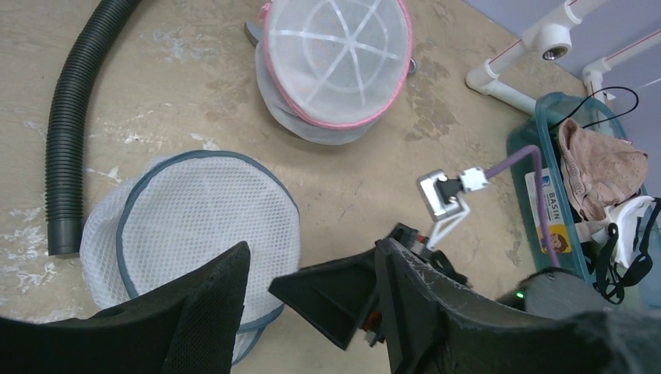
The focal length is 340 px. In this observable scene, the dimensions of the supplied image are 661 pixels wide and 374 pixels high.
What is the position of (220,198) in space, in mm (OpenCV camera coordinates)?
(-105, 7, 307)

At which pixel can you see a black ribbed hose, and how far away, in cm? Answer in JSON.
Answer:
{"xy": [71, 132], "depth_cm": 28.1}

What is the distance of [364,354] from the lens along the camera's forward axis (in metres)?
0.371

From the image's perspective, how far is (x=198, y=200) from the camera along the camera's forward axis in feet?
0.967

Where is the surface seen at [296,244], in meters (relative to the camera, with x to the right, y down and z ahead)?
(-0.039, 0.054, 0.333)

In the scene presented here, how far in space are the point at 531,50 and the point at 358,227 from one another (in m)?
0.339

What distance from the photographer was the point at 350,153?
427 millimetres

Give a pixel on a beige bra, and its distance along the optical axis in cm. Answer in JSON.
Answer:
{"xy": [600, 164], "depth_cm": 54.2}

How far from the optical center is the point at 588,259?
0.516m

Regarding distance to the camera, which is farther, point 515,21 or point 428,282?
point 515,21

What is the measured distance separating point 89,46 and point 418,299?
14.31 inches

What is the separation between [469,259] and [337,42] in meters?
0.342

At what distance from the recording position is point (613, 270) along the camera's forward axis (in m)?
0.476

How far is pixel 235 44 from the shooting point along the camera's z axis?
0.392 m

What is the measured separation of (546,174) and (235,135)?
441 mm

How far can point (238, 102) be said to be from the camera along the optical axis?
0.377 metres

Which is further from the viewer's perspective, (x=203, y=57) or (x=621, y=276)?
(x=621, y=276)

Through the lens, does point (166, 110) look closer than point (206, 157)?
No

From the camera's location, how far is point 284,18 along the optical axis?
28.8cm
